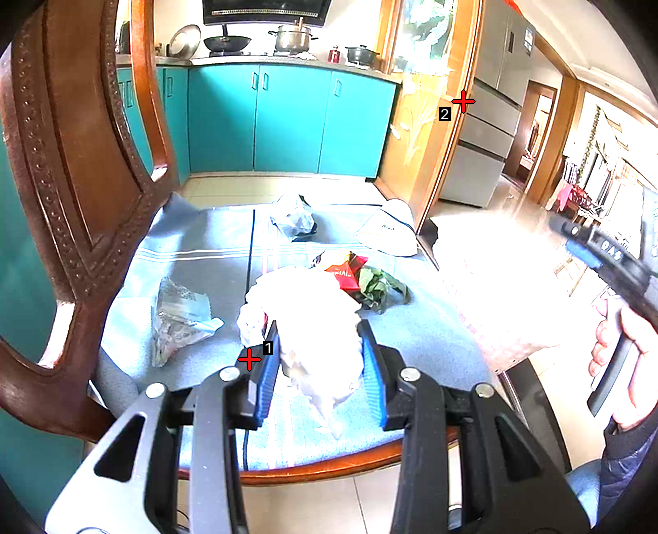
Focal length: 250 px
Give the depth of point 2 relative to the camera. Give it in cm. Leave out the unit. 78.4
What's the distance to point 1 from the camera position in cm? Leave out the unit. 8.8
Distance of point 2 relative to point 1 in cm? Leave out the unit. 120.5
